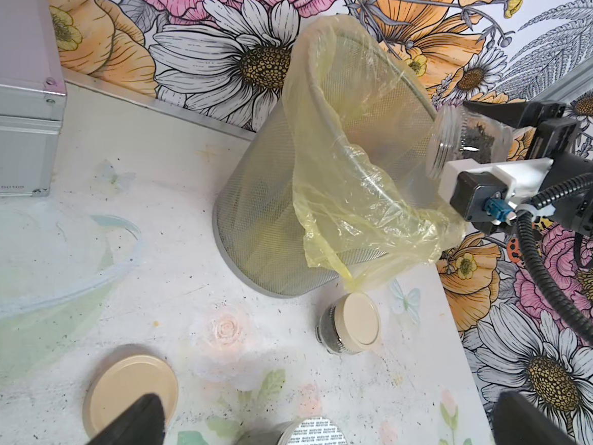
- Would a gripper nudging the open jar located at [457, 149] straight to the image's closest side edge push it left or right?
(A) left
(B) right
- (B) right
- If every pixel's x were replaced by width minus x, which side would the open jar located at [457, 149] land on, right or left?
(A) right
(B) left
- (B) left
